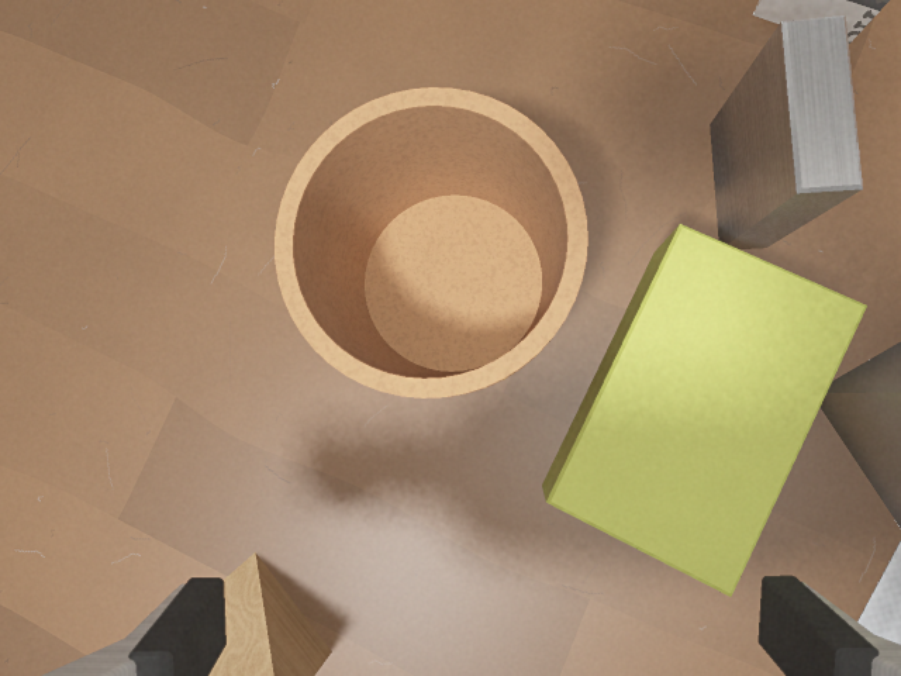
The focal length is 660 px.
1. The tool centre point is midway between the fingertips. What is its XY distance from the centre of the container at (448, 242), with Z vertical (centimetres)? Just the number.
7.6
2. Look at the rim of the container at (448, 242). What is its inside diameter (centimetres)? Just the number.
5.9
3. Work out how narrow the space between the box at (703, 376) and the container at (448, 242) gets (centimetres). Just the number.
1.5
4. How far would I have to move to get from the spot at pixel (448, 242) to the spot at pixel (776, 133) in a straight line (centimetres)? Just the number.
8.8
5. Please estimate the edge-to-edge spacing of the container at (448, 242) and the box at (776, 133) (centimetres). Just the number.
4.2
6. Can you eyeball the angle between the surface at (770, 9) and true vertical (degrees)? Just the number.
0
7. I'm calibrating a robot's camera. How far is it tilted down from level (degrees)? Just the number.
82
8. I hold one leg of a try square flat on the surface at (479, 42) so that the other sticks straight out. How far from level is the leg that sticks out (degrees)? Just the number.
90
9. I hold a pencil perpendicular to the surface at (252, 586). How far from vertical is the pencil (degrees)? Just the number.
49
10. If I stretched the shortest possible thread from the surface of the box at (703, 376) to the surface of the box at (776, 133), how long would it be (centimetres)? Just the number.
0.8
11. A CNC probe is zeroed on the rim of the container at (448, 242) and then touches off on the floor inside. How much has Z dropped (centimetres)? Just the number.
5.1
